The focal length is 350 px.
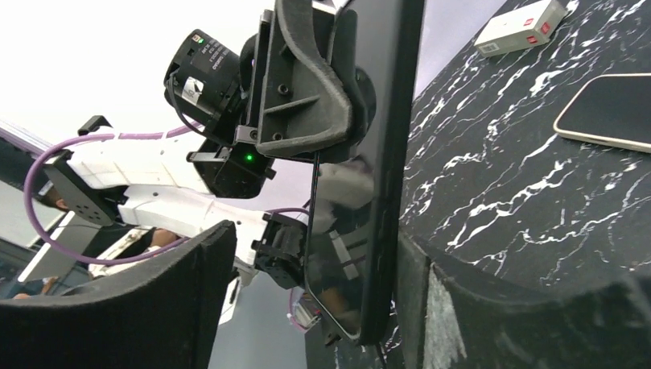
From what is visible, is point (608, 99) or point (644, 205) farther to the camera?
point (608, 99)

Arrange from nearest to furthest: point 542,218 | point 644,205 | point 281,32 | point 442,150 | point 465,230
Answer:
point 281,32 < point 644,205 < point 542,218 < point 465,230 < point 442,150

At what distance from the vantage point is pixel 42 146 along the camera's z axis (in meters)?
0.683

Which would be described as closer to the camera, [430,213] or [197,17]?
[430,213]

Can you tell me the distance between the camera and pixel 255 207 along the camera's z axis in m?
0.804

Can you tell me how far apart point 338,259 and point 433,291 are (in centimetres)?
6.2

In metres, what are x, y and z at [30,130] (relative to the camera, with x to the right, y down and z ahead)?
(-0.575, -0.106, 0.678)

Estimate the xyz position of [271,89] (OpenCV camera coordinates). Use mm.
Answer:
(-32, -56, 206)

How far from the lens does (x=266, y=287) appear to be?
0.755 m

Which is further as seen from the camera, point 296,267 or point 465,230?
point 296,267

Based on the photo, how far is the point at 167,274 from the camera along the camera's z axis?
0.089m

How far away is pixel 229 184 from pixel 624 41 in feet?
1.476

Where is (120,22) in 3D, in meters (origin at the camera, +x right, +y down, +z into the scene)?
(-0.363, -0.286, 0.616)

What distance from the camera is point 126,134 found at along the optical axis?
1.328ft

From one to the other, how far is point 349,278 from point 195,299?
0.190 ft

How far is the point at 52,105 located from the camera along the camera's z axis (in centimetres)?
66.4

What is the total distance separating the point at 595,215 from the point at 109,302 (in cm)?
35.9

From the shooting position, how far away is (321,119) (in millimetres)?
166

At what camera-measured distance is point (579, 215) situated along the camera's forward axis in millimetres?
307

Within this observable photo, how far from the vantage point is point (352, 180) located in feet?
0.472

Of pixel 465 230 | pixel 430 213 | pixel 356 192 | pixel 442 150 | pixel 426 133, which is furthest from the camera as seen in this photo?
pixel 426 133

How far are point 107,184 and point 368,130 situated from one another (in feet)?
1.354

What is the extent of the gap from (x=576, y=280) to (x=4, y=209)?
335.1 cm
